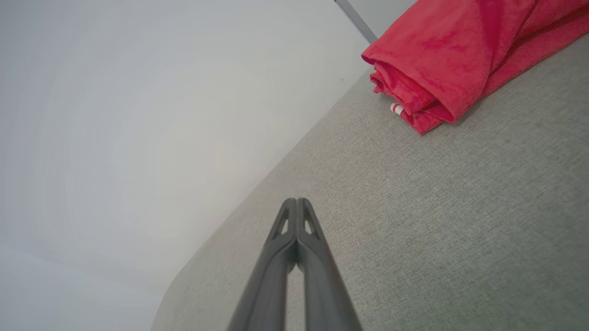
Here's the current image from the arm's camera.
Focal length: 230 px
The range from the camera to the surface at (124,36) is forty-five centimetres.
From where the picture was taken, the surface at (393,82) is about twenty-two centimetres away.
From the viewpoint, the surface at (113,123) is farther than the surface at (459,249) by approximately thirty-nine centimetres.
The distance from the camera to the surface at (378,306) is sixteen centimetres.
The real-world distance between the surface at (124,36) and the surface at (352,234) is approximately fifty-eight centimetres.
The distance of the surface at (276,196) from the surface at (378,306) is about twenty-three centimetres.
